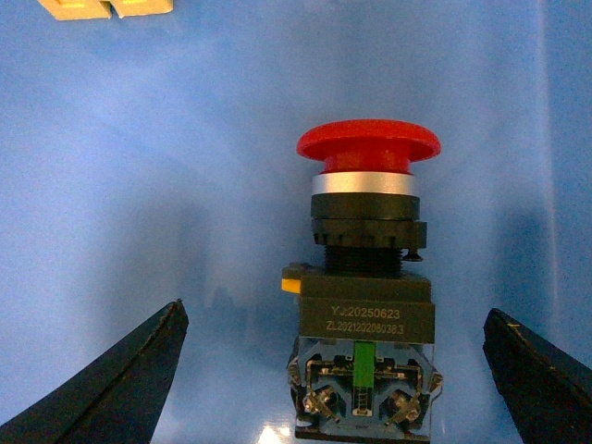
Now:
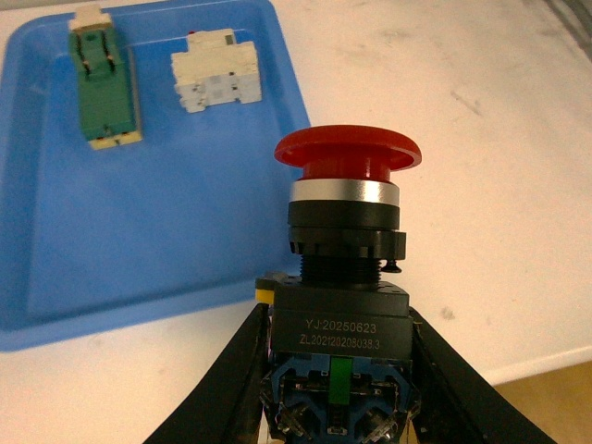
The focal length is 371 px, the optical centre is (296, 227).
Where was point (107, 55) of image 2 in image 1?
out of view
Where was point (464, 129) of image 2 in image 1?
out of view
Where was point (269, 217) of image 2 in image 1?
[471, 312]
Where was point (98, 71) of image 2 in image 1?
out of view
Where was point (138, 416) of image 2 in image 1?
out of view
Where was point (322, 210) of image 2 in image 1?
moved
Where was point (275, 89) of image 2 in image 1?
out of view
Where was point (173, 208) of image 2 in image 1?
[229, 228]
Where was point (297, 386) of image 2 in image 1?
moved
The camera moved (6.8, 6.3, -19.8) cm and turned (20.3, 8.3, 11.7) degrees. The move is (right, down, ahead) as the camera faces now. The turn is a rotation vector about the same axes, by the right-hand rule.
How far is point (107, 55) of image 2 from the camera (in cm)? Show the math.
In image 1: out of view, so can't triangulate
Depth by eye ≈ 32.9 cm
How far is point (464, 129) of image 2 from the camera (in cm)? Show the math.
In image 1: out of view, so can't triangulate
Depth by eye ≈ 35.5 cm
